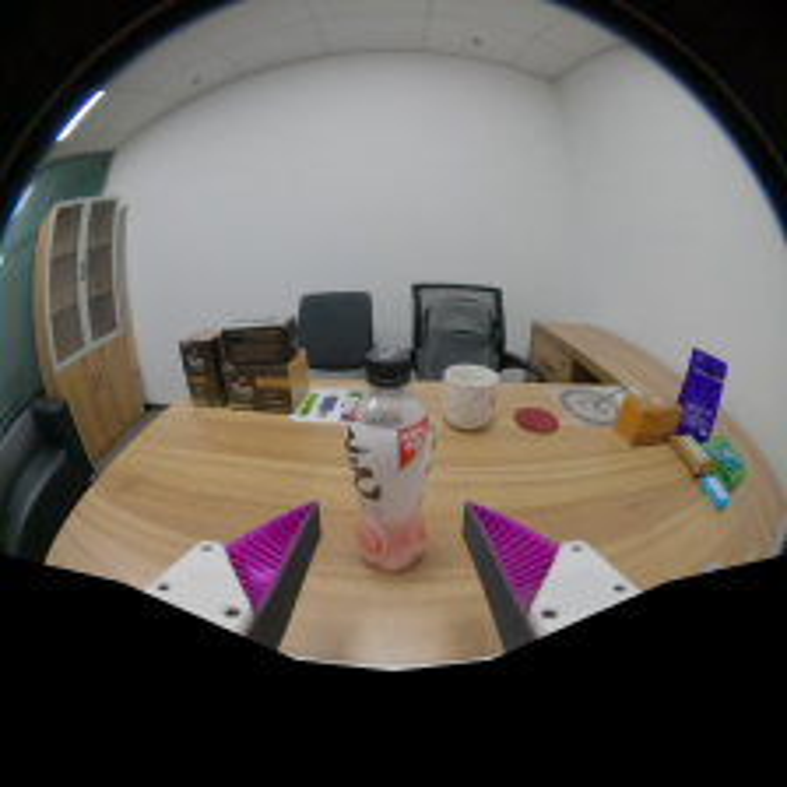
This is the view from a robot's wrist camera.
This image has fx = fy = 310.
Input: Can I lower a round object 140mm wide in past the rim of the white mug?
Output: No.
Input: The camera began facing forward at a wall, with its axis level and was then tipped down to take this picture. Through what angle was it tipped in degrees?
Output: 26
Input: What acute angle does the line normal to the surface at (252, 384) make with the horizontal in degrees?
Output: 1
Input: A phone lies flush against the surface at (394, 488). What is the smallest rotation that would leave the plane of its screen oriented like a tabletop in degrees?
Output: 86
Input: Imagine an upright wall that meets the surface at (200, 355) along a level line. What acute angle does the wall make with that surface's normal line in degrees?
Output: 90
